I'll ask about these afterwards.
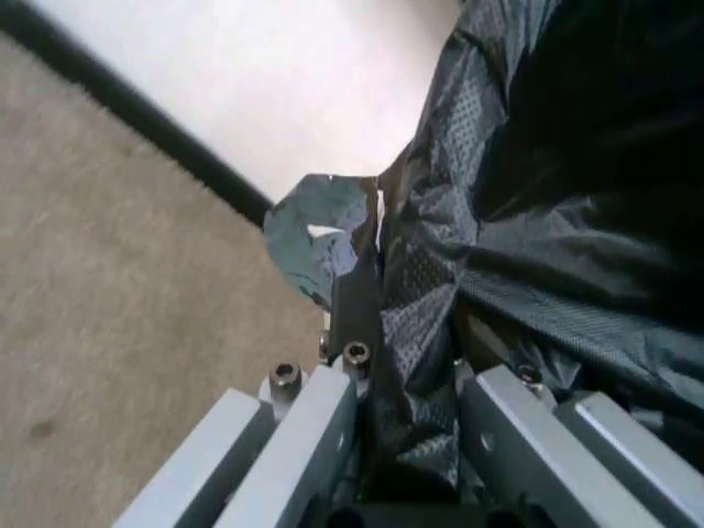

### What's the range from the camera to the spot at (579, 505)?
Estimated at 59 mm.

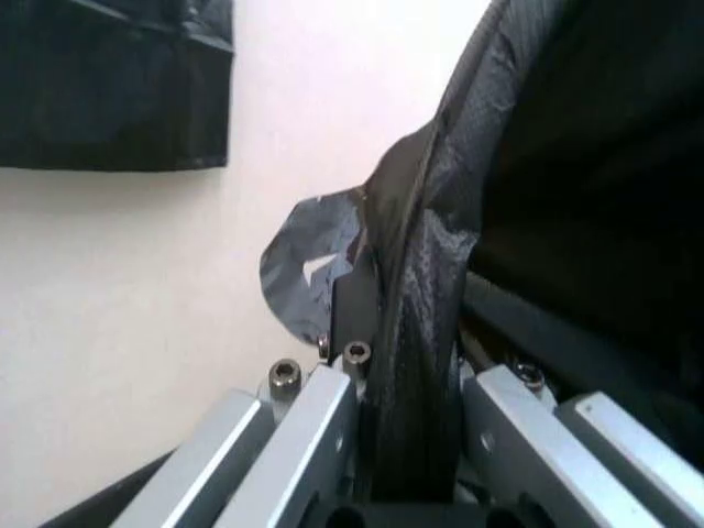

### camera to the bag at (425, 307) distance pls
Looks like 87 mm.

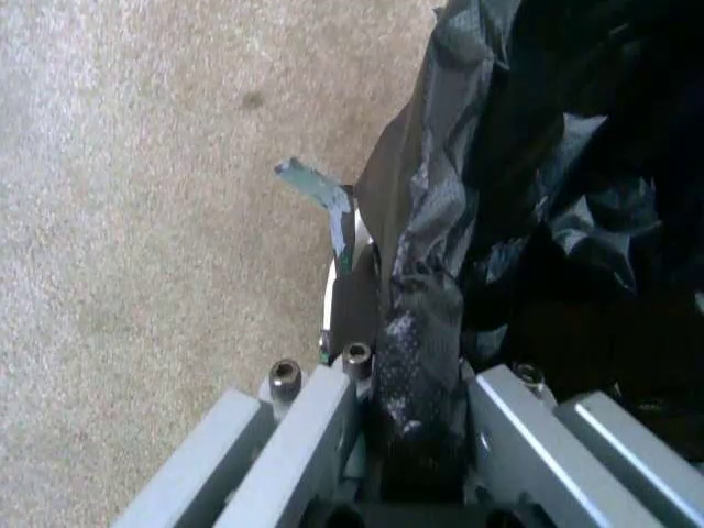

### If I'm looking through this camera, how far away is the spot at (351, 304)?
That's 119 mm.

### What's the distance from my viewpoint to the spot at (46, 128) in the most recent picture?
Somewhere near 278 mm.

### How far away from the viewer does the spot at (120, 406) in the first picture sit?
Approximately 391 mm.

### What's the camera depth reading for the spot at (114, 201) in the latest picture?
It's about 293 mm away.

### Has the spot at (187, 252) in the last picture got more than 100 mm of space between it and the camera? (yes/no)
Yes.

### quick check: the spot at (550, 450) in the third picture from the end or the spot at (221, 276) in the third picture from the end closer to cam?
The spot at (550, 450) in the third picture from the end is closest.

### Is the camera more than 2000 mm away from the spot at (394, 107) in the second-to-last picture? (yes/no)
No.

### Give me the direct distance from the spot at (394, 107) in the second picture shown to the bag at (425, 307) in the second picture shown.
Around 721 mm.

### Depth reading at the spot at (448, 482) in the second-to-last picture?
Close to 86 mm.

